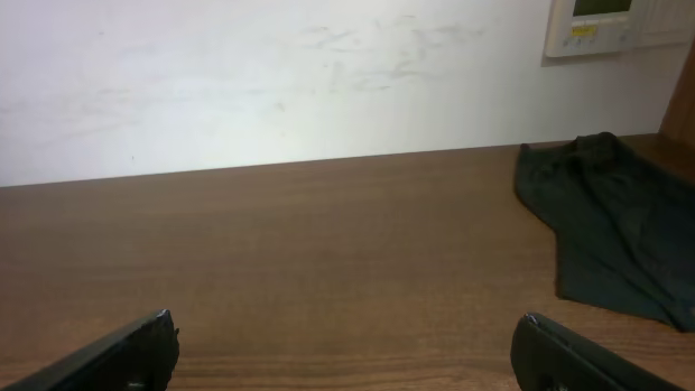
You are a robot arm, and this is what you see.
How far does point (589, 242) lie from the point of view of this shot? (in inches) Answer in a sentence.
The depth of point (589, 242) is 15.0 in.
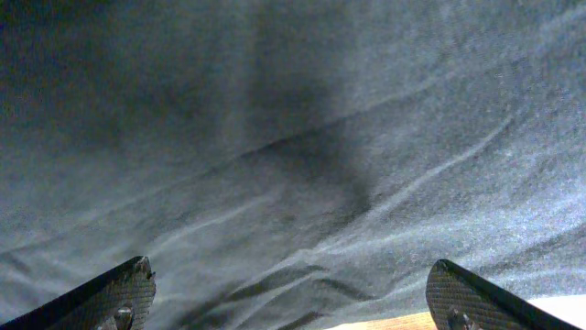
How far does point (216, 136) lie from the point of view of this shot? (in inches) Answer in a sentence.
The depth of point (216, 136) is 4.9 in.
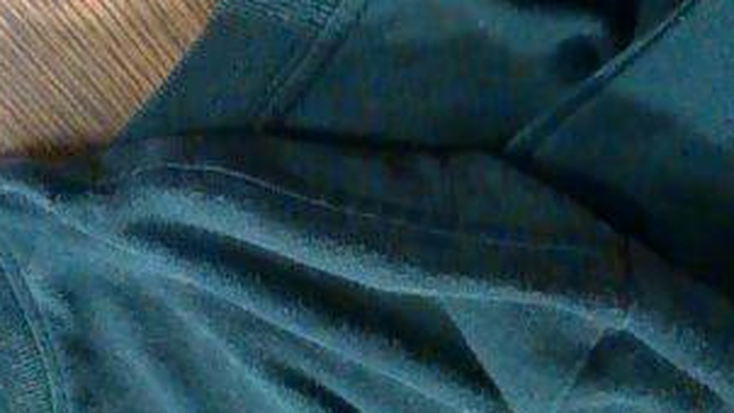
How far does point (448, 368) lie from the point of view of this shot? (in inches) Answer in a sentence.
The depth of point (448, 368) is 7.1 in.
